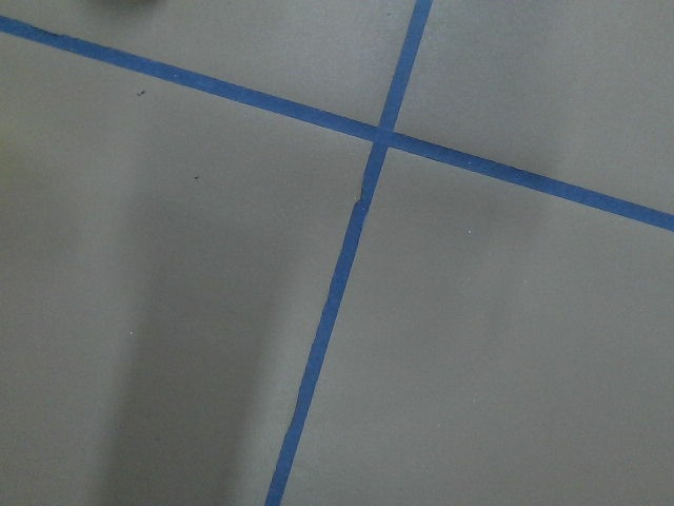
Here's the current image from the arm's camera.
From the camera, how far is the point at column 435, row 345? around 32.3 cm
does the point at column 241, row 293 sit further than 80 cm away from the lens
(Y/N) N
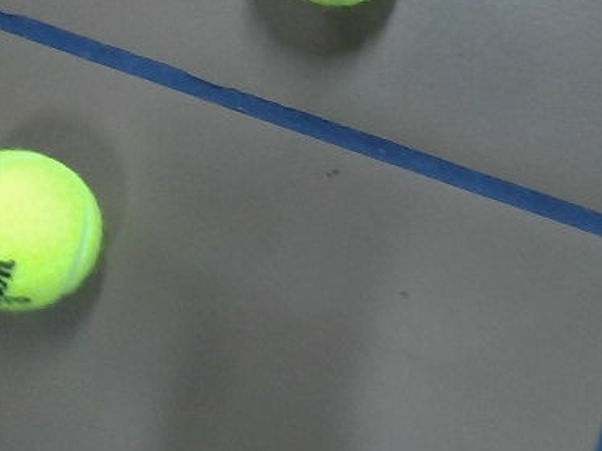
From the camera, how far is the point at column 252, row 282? around 35.3 cm
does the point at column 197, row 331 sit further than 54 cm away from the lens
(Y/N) N
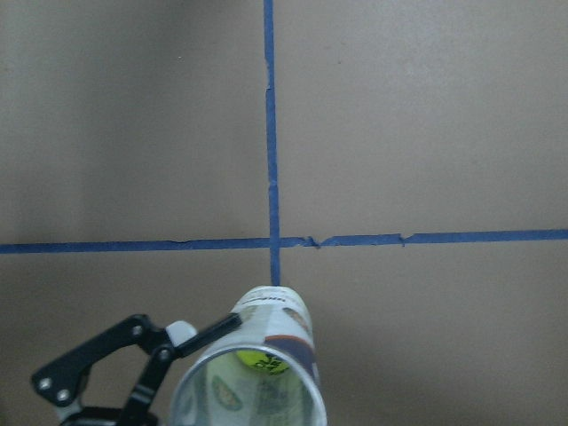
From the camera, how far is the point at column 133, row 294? around 41.8 cm
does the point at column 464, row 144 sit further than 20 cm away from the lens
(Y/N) Y
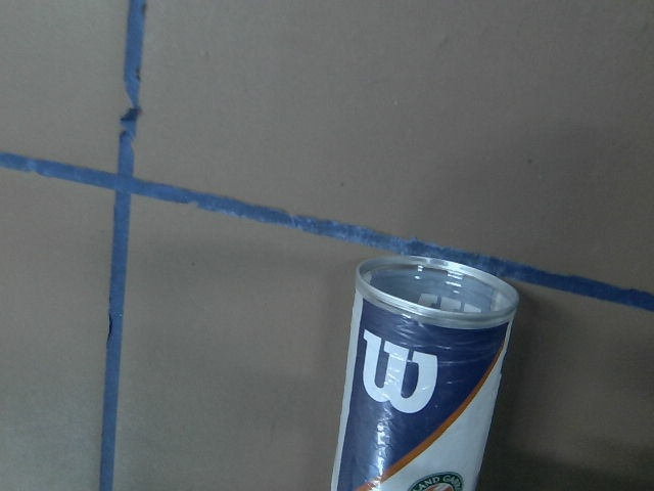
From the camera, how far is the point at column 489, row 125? around 24.2 cm
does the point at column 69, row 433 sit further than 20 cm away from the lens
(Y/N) Y
